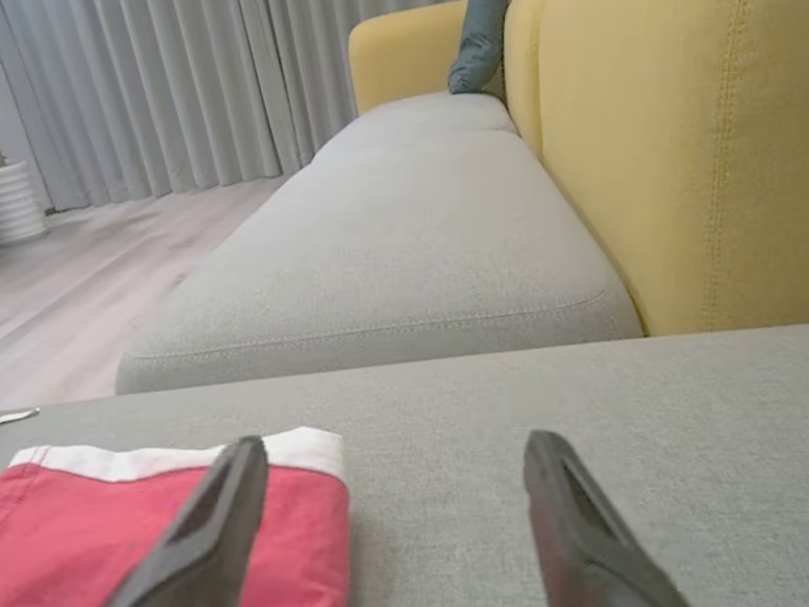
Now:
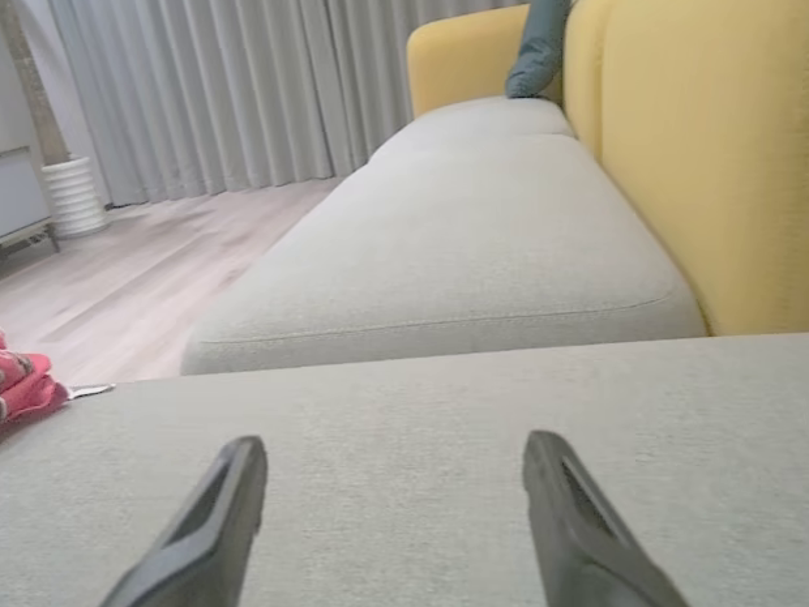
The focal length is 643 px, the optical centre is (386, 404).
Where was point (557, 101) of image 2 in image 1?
[499, 96]
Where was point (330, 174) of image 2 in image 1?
[278, 172]
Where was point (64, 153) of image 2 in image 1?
out of view
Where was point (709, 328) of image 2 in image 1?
[643, 325]
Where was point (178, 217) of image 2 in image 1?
[122, 220]
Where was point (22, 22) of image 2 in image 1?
out of view
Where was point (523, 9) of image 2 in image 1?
[463, 4]
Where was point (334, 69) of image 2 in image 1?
[277, 66]
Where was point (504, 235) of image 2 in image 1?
[441, 238]
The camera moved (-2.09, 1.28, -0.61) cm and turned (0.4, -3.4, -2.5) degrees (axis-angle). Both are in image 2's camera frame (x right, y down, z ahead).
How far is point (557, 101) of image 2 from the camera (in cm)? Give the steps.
Same point in image 1: (499, 96)
Lens distortion: small
Corrected for the turn = (499, 96) rotated by (-0.4, 3.4, 2.5) degrees = (552, 104)
Disparity in x = 552 - 557 = -5 px, too small to triangulate
Estimated depth ≈ 225.6 cm
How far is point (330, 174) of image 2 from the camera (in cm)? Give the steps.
Same point in image 1: (278, 172)
Lens distortion: small
Corrected for the turn = (278, 172) rotated by (-0.4, 3.4, 2.5) degrees = (327, 175)
Disparity in x = 327 - 330 = -3 px, too small to triangulate
Estimated depth ≈ 384.7 cm
